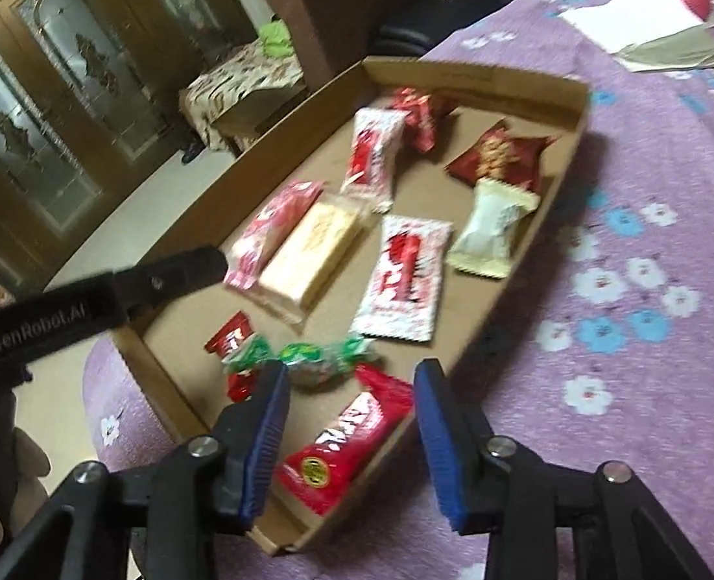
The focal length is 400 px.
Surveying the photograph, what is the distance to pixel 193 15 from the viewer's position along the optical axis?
2367 mm

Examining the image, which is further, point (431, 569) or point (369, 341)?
point (369, 341)

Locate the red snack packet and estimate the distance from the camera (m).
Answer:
(349, 438), 0.151 m

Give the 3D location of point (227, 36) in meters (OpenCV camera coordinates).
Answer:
(-1.055, -2.055, 2.639)

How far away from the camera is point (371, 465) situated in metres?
0.126

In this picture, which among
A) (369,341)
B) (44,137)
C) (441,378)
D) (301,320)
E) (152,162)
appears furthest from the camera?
(152,162)

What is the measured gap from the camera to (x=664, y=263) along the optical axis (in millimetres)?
160

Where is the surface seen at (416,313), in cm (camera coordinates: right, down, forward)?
(2.8, 1.1, 18.9)

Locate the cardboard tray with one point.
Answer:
[563,159]

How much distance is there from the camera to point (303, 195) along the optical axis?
251mm

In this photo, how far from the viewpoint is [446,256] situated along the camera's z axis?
206mm

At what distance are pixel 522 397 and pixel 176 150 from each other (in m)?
3.249

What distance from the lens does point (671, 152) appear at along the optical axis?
7.59 inches

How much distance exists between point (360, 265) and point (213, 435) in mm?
151

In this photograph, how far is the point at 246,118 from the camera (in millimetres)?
1265

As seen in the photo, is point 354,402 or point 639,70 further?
point 639,70

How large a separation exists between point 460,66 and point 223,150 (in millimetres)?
2430

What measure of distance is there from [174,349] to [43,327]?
0.159 m

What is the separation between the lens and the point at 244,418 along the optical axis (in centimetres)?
8.9
